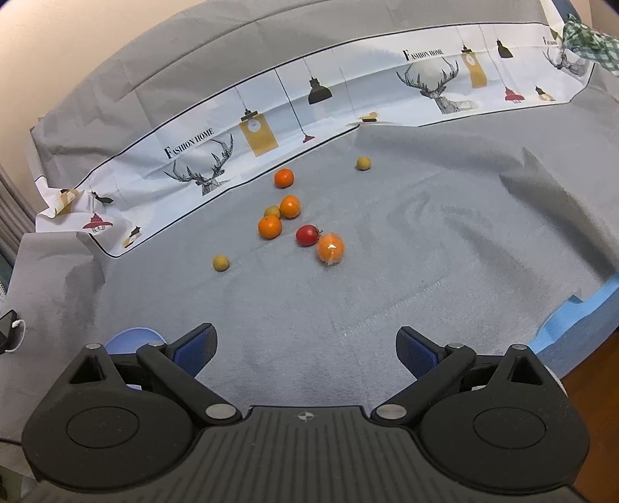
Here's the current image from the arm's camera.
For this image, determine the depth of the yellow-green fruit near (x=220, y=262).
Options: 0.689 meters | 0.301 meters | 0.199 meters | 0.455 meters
0.455 meters
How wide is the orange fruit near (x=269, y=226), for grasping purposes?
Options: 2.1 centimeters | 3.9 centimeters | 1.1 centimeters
3.9 centimeters
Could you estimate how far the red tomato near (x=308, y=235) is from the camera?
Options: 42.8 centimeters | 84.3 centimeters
42.8 centimeters
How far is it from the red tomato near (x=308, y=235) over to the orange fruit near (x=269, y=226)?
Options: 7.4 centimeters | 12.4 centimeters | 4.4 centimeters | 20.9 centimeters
7.4 centimeters
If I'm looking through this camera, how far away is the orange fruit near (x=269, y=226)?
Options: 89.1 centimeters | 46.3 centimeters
46.3 centimeters
